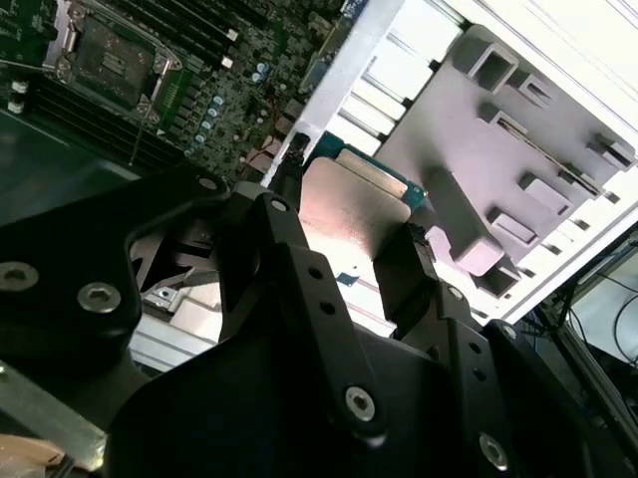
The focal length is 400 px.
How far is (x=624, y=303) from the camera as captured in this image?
54.56 inches

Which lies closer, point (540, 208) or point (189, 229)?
point (189, 229)

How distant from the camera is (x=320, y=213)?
5.73 inches

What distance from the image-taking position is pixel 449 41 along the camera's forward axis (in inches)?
13.59

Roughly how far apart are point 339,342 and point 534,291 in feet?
1.640

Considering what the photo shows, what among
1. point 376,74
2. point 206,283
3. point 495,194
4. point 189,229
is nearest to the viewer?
point 189,229

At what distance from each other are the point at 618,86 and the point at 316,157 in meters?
0.374

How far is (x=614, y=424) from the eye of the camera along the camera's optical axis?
1073 mm

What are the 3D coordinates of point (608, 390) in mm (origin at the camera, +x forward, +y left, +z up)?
(1156, -862, -456)

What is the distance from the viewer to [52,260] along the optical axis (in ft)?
0.214

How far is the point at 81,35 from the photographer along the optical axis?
0.327 metres

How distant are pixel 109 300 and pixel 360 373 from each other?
0.043m

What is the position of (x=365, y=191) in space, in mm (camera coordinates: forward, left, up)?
(141, -17, 16)

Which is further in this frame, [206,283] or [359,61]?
[206,283]

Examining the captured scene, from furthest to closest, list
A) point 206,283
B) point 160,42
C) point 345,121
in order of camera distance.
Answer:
point 345,121 → point 160,42 → point 206,283

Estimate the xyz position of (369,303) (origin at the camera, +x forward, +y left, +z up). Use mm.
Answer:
(507, -67, -85)

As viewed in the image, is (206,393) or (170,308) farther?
(170,308)

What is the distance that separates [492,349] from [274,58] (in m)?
0.306

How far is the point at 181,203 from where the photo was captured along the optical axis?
0.094 m

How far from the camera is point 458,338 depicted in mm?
93

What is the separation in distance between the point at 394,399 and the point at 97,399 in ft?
0.165

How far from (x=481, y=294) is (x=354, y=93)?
29.6cm

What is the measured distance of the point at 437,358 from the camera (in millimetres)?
92
